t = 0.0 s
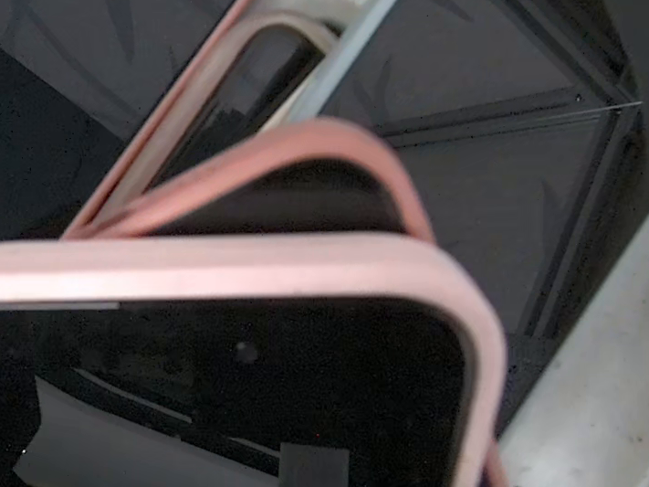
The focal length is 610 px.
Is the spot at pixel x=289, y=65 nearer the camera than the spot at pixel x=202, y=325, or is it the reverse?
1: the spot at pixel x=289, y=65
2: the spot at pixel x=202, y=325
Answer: 2
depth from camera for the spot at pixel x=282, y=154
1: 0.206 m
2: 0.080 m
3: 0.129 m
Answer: 2
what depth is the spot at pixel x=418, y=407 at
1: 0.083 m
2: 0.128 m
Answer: 1
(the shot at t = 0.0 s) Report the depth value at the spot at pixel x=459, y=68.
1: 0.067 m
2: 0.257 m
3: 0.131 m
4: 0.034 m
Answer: 3
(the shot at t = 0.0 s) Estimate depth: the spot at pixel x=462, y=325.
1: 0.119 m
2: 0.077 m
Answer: 2
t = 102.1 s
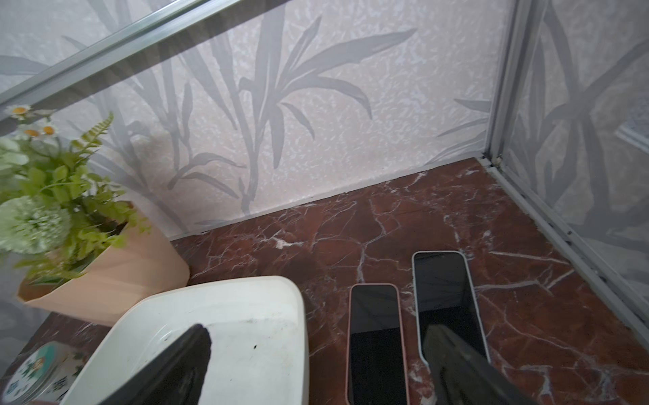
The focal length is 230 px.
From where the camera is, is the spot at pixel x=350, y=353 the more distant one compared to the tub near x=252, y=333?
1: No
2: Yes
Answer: 1
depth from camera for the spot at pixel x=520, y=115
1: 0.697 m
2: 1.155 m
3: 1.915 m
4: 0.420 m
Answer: 4
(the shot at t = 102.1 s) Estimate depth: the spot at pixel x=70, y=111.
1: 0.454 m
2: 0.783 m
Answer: 1
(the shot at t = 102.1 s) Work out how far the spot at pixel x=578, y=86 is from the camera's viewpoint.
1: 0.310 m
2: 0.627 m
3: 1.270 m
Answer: 1
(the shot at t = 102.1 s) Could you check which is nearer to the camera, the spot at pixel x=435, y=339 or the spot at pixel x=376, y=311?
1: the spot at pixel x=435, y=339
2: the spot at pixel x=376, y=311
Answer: 1
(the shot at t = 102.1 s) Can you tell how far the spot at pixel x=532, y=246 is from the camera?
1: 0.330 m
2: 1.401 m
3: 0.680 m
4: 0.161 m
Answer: 1
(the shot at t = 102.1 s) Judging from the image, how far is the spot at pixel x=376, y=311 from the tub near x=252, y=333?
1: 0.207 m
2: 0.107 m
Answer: 1
